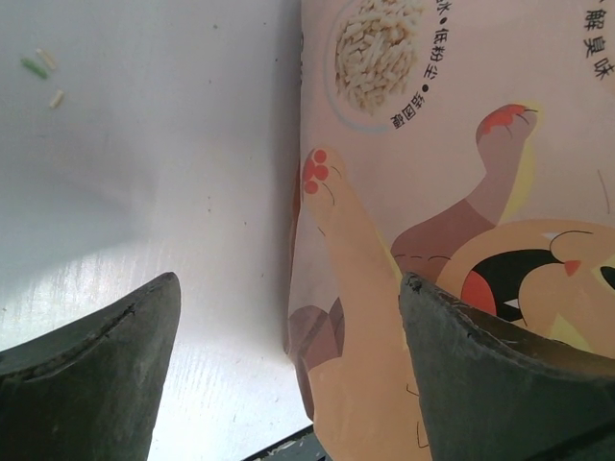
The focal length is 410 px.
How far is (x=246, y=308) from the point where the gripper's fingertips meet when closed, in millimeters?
80

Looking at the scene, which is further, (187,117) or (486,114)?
(187,117)

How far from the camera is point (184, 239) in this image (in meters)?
0.177

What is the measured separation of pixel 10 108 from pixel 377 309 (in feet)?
0.450

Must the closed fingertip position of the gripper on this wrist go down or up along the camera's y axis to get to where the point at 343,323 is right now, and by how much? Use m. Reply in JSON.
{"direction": "down", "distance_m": 0.020}

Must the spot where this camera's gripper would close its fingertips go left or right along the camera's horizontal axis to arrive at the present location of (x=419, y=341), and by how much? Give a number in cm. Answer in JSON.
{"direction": "right", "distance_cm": 4.1}

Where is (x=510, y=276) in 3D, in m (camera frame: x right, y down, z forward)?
(0.057, 0.013, 0.117)

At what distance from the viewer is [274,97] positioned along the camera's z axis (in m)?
0.186

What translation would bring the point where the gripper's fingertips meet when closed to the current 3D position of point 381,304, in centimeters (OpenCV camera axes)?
(3.4, 1.0, 0.7)

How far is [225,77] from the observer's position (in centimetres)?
16.4

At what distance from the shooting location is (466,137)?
0.122 meters

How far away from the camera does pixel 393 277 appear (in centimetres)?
14.8

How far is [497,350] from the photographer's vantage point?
0.266 feet

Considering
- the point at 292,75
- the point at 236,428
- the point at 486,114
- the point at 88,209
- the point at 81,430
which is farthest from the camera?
the point at 236,428

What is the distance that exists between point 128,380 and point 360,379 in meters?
0.100

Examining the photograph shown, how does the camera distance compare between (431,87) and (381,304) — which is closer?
(431,87)

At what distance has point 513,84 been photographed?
0.111 m

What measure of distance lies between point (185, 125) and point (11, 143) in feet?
0.193

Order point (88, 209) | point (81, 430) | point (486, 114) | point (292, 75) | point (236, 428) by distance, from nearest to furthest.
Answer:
1. point (81, 430)
2. point (486, 114)
3. point (88, 209)
4. point (292, 75)
5. point (236, 428)

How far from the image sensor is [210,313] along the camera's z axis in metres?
0.204

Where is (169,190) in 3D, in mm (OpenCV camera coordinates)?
(-55, -16, 163)

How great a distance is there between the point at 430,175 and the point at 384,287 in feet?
0.147

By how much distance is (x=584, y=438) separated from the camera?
5.9cm

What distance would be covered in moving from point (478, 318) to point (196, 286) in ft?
0.424

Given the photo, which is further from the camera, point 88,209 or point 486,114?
point 88,209

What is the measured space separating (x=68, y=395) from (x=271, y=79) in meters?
0.147

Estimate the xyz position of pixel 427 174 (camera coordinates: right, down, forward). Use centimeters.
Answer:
(3.8, -1.8, 13.2)
